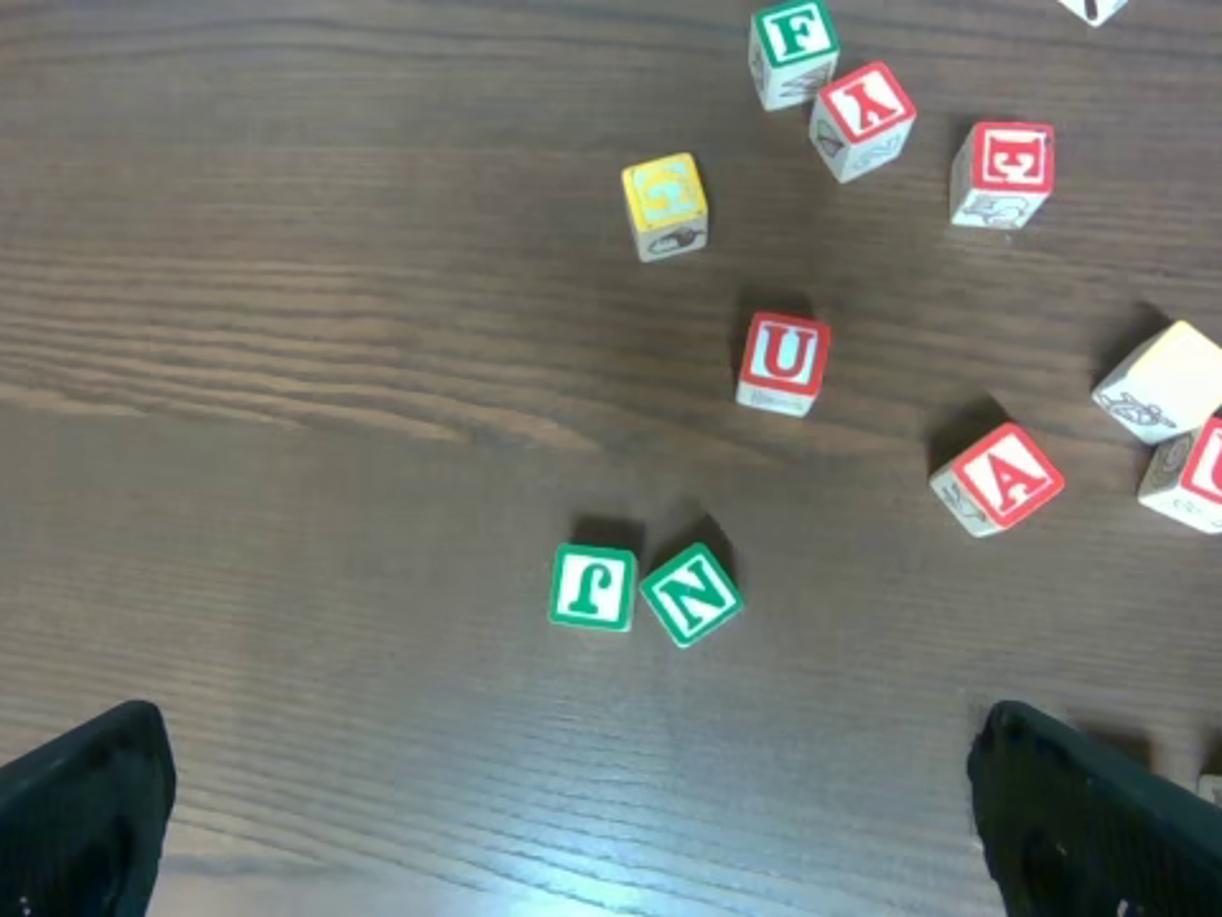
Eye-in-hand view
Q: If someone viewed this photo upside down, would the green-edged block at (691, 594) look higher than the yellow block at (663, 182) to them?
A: yes
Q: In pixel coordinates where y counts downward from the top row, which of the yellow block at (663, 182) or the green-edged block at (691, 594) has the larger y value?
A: the green-edged block
